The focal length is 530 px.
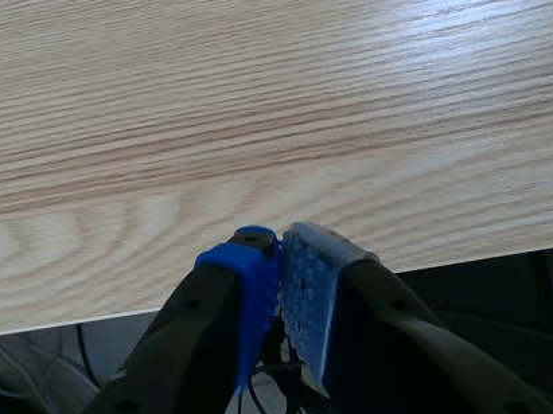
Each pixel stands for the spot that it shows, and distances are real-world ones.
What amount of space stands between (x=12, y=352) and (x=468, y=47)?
38.12 inches

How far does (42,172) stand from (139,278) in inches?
1.81

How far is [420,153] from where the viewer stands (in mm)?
156

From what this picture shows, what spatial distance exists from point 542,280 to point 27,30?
35.4 centimetres

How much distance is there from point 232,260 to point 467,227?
3.16 inches

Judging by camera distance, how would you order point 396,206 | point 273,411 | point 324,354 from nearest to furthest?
point 324,354 < point 396,206 < point 273,411

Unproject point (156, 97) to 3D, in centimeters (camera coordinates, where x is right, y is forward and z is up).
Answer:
(-3.7, 16.2, 3.4)

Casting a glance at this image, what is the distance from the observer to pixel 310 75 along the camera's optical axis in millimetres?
161

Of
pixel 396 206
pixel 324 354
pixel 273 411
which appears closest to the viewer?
pixel 324 354

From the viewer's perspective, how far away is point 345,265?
10.0 centimetres

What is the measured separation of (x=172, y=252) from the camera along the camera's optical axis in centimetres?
15.6

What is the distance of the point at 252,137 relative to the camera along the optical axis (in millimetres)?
159

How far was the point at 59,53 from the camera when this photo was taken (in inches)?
6.52

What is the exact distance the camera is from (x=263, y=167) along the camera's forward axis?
15.8 cm

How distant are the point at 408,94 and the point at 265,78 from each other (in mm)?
42

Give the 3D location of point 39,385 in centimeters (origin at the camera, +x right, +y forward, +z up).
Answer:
(-42.1, 90.0, -31.7)

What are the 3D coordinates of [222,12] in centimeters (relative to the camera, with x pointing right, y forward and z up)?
(-1.7, 16.5, 6.0)

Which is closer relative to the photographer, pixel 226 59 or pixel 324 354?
pixel 324 354

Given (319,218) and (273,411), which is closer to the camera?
(319,218)

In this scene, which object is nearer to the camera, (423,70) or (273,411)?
(423,70)

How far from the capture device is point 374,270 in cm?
9.9

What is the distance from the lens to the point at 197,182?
0.16 m

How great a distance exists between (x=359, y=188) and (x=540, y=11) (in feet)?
0.24
